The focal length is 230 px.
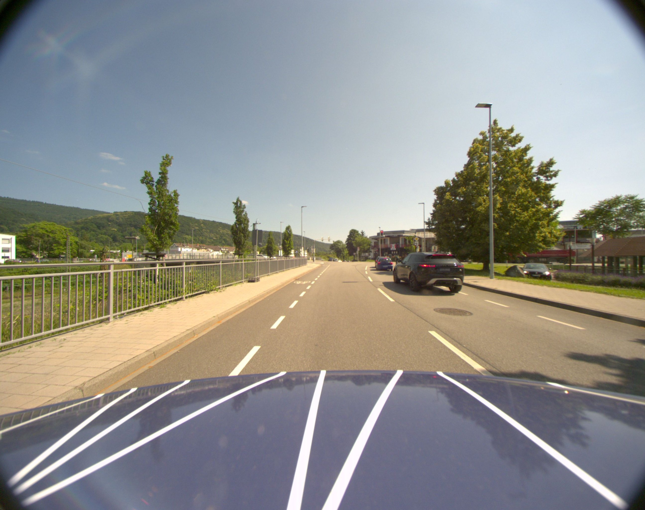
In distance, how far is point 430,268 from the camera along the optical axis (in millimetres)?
8393

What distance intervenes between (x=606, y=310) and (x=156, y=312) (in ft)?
42.5

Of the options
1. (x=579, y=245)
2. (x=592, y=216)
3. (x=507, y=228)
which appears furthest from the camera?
(x=579, y=245)

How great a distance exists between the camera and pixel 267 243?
73.8 feet

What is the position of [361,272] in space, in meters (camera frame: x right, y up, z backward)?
(3.66, -1.44, -21.89)

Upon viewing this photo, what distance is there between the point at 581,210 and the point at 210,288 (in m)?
44.7

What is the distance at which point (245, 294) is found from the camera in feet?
31.2

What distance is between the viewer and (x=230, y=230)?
50.0ft

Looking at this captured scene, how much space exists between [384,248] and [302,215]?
125 feet

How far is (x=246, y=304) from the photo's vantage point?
7.63 m

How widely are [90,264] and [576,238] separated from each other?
127 m

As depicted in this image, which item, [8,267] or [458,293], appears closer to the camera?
[458,293]

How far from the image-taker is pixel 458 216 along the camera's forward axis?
1923 cm

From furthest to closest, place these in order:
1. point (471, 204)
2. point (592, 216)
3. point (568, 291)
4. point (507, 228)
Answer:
point (592, 216), point (471, 204), point (507, 228), point (568, 291)

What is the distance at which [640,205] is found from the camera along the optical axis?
26.5m

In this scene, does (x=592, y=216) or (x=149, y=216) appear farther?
(x=592, y=216)

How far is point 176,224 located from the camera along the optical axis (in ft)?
28.7

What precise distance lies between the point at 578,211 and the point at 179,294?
45822mm

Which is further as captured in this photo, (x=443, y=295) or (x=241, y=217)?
(x=241, y=217)

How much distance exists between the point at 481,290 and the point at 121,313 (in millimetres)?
13347

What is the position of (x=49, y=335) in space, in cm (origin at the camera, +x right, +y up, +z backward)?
(-532, -150, -439)

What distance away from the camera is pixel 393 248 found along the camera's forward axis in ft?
207

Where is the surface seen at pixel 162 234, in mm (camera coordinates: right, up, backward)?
(-5881, 845, -8280)
